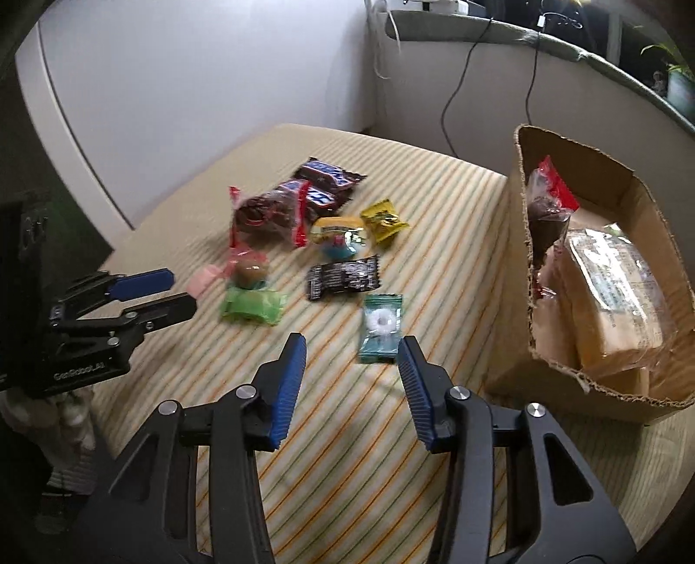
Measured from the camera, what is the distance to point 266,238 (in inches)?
8.93

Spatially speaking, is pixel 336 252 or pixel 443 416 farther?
pixel 336 252

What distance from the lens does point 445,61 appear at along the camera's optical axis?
1.305 feet

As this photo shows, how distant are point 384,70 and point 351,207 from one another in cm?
50.0

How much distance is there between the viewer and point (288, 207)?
206 mm

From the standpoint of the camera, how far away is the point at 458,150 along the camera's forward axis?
534 mm

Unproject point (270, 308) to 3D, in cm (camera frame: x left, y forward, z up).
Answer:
(5.3, 17.5, -2.3)

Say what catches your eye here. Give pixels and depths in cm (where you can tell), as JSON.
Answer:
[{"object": "glossy teal mint wrapper", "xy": [381, 327], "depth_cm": 16.1}, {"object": "torn cardboard box", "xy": [608, 382]}]

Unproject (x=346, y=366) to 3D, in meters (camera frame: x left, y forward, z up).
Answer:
(0.002, 0.151, -0.054)

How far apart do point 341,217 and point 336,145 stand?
15.5 cm

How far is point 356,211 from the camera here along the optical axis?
232mm

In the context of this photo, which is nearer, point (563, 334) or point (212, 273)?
point (563, 334)

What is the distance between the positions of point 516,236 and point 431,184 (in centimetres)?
11.9

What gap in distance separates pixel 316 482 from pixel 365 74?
71.4cm

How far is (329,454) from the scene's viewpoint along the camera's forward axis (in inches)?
4.73

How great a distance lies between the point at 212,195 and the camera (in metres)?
0.284

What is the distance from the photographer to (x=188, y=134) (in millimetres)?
298

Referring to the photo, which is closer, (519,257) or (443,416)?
(443,416)
